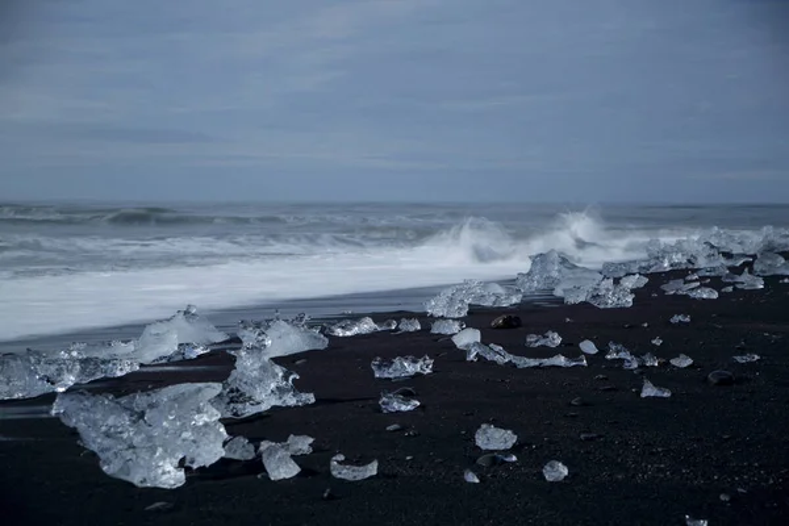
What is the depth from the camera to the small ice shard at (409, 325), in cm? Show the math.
Edge pixels: (398, 325), (421, 325)
Real size parallel to the image plane ≈ 16.8 cm
Size in the image = 421 − 398 = 23 px
Focal length ≈ 780 px
Distance = focal length × real size / size in the image = 780 × 16.8 / 23 = 569.7 cm
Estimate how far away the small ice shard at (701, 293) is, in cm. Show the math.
Edge pixels: (688, 292), (718, 292)
Real size parallel to the image plane ≈ 28.1 cm
Size in the image = 718 − 688 = 30 px
Distance = focal length × real size / size in the image = 780 × 28.1 / 30 = 730.6 cm
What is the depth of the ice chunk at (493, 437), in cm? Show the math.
Edge pixels: (474, 433), (515, 444)
Real size parallel to the image plane ≈ 15.1 cm
Size in the image = √((515 − 474)² + (444 − 433)²) = 42 px
Distance = focal length × real size / size in the image = 780 × 15.1 / 42 = 280.4 cm
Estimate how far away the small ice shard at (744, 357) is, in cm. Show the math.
Edge pixels: (733, 359), (760, 356)
Real size parallel to the image plane ≈ 14.9 cm
Size in the image = √((760 − 733)² + (359 − 356)²) = 27 px
Distance = focal length × real size / size in the image = 780 × 14.9 / 27 = 430.4 cm
